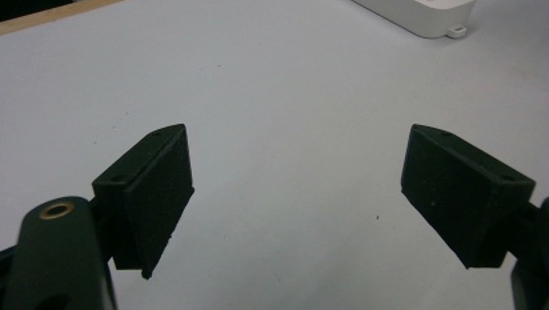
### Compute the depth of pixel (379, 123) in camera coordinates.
~225mm

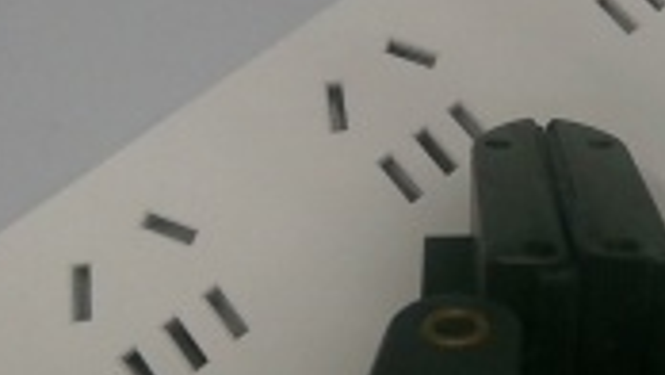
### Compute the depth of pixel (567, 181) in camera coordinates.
~83mm

